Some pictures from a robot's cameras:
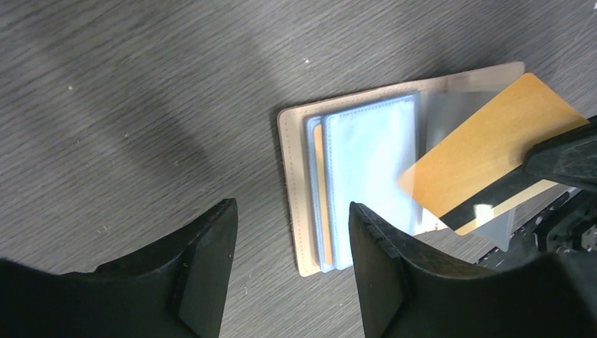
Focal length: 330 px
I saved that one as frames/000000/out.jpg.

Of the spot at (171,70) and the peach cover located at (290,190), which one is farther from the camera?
the peach cover located at (290,190)
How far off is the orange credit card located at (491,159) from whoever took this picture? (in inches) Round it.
6 inches
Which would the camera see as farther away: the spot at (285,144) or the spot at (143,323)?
the spot at (285,144)
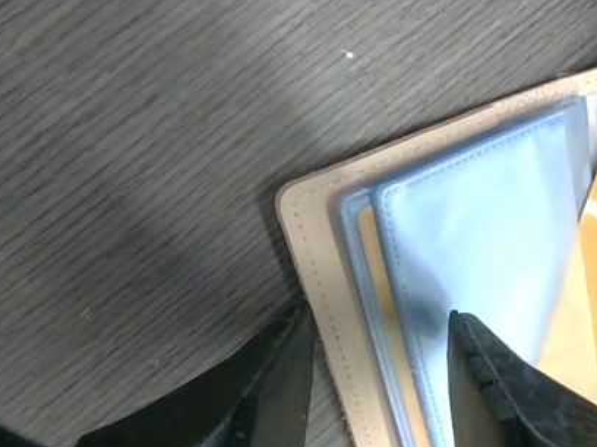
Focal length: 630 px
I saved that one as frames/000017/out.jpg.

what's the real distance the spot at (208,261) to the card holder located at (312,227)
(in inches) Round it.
1 inch
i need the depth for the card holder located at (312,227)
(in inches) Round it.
6 inches
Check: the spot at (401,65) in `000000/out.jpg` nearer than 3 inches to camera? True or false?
false
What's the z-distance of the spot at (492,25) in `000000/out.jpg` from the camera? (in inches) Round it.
8 inches
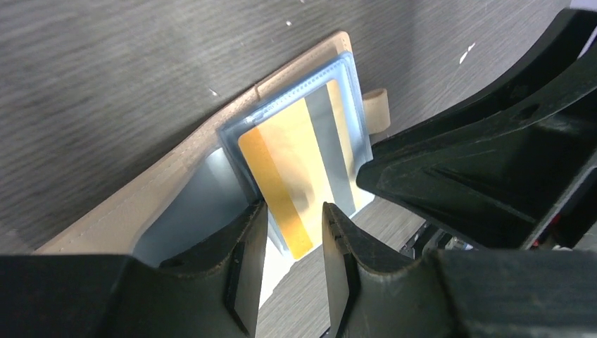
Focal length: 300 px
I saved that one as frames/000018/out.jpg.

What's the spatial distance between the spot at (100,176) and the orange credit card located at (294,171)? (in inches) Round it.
3 inches
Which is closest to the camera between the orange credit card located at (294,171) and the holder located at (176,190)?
the holder
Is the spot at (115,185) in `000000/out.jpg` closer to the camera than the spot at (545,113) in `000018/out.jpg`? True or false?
false
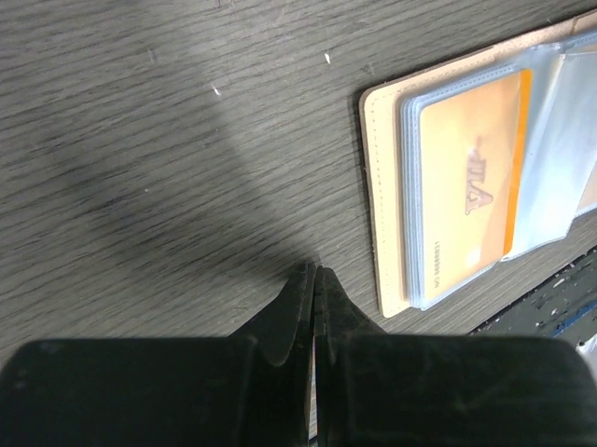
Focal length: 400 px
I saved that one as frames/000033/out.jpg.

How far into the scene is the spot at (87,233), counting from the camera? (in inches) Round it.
4 inches
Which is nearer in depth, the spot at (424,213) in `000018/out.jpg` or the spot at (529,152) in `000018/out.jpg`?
the spot at (529,152) in `000018/out.jpg`
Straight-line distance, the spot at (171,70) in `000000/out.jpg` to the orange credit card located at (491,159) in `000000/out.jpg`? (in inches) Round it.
6 inches
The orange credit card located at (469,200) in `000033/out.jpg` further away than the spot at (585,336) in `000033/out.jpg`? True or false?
false
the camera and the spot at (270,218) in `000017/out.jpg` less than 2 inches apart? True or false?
false
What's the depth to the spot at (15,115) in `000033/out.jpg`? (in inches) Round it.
4 inches
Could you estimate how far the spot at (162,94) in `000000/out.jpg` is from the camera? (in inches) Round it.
5 inches
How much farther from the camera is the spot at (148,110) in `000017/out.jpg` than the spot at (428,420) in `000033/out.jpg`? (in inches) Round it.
4 inches
